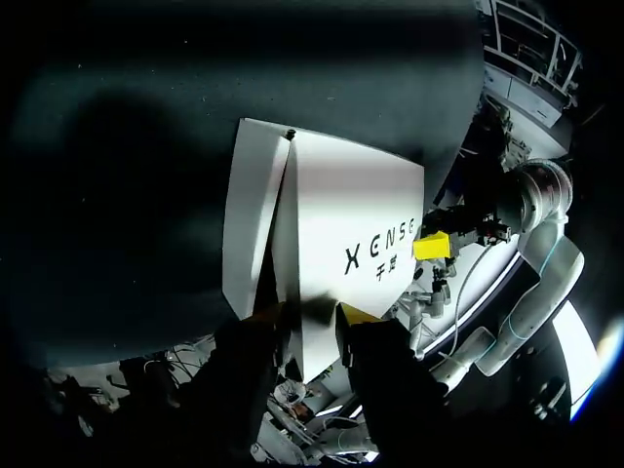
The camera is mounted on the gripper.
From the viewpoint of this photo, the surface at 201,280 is 0.139 metres away.
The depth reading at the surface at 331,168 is 0.100 metres.
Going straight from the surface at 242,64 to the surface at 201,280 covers 0.146 metres.
